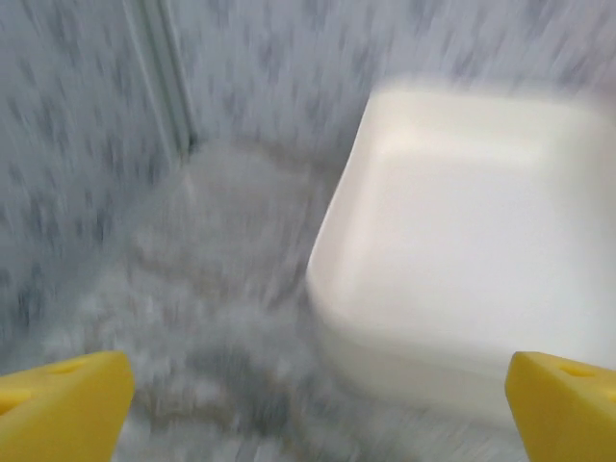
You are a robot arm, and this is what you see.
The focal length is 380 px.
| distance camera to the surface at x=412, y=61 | 17.1 in. |
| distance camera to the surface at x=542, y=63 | 16.2 in. |
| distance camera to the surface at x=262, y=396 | 9.8 in. |
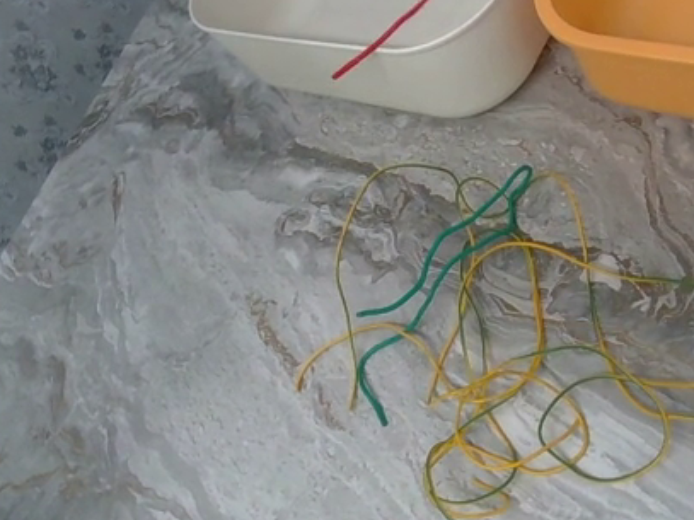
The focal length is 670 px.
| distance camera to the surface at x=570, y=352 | 12.5 in. |
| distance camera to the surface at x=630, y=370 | 11.7 in. |
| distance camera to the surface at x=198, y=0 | 19.3 in. |
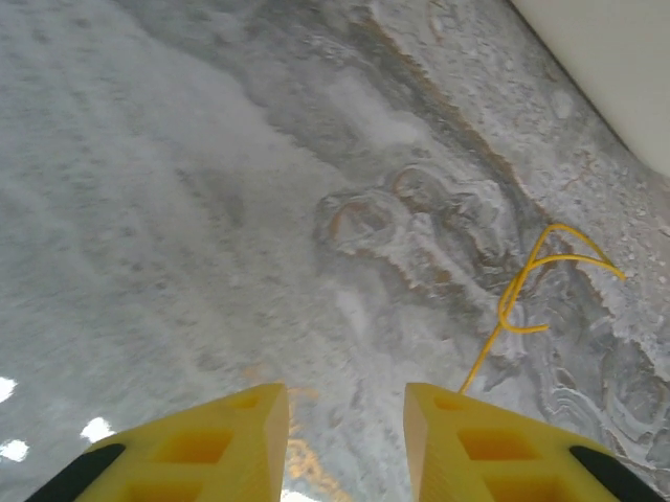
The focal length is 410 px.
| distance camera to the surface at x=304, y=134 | 5.0 in. |
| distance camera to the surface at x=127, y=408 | 4.7 in. |
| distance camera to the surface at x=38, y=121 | 4.1 in. |
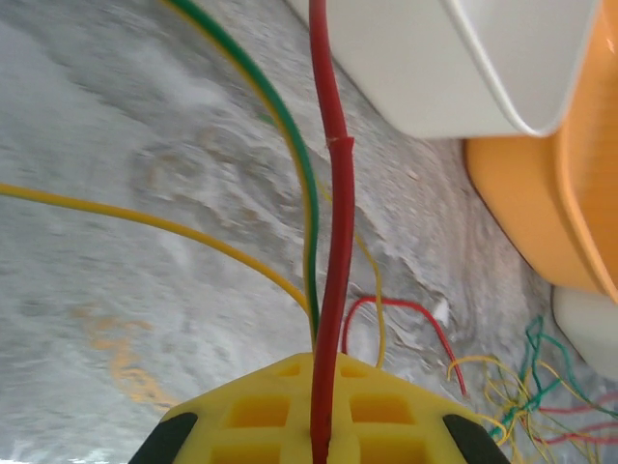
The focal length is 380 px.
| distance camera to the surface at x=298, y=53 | 7.1 in. |
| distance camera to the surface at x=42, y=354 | 4.8 in. |
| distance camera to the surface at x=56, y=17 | 4.7 in. |
